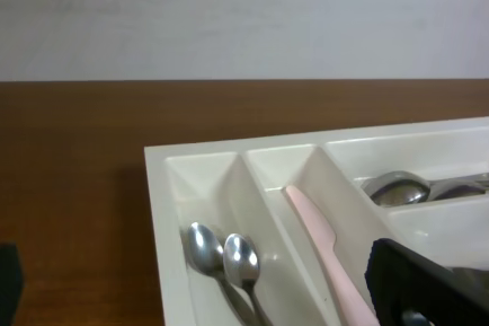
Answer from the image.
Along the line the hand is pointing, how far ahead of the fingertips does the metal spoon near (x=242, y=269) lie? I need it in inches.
5.2
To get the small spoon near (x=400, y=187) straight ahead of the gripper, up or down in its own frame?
down
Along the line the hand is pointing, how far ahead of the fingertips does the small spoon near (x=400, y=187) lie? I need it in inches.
9.2
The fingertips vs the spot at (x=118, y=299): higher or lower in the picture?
higher
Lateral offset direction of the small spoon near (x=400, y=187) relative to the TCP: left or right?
right
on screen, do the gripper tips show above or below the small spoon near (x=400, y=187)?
below
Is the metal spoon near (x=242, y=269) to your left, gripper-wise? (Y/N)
N
